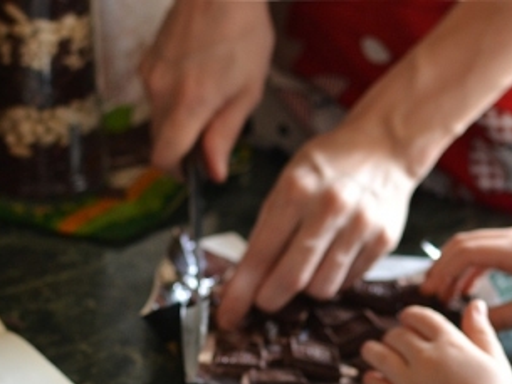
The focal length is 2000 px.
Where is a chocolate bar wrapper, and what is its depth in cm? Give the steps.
Location: (301, 331)
Endpoints: (183, 351), (496, 300)
Apparent span = sqrt((496 - 183)^2 + (351 - 300)^2) = 317 px
Actual span ≈ 16.8 cm
Distance from the camera = focal length * actual span / apparent span = 2000 * 16.8 / 317 = 106.0 cm
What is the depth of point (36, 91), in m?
1.21
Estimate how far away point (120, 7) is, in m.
1.29
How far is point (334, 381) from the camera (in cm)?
103.6
